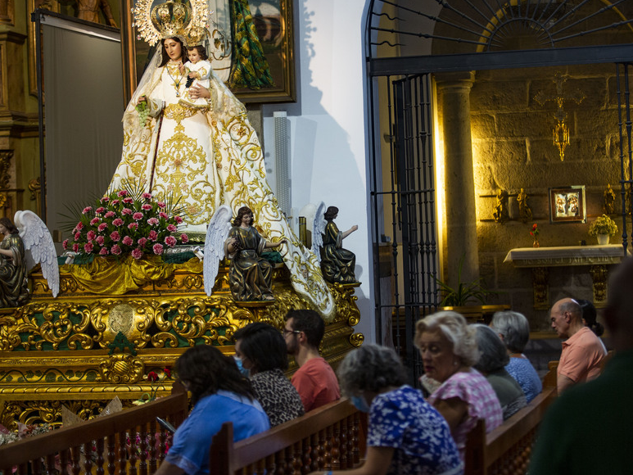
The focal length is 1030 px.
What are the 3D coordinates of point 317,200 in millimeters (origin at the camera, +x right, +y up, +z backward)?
(8, 355, -9804)

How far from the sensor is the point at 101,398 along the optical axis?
7.36 metres

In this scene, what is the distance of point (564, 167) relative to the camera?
14.4m

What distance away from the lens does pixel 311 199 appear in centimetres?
982

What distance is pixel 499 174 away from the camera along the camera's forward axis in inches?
572

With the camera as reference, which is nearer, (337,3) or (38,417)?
(38,417)

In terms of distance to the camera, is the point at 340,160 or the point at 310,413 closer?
the point at 310,413

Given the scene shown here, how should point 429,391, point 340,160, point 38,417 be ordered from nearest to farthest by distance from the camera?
point 429,391, point 38,417, point 340,160

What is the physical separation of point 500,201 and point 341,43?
17.2ft

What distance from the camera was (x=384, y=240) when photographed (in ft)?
34.8

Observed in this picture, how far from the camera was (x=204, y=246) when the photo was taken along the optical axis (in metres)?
7.68

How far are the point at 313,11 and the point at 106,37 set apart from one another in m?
3.04

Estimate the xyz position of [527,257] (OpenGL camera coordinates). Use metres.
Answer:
(2.79, -0.26, -13.62)

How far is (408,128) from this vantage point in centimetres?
978

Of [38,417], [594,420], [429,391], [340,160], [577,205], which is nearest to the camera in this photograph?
[594,420]

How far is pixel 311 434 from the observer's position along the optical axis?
179 inches

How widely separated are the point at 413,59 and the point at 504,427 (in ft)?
20.6

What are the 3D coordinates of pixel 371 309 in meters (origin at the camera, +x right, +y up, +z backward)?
(0.52, -0.68, -9.73)

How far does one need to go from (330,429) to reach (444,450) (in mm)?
1407

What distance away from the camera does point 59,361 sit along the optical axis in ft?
24.7

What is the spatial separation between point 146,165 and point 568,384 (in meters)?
4.12

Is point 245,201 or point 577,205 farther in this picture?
point 577,205

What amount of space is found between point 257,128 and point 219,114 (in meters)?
1.44
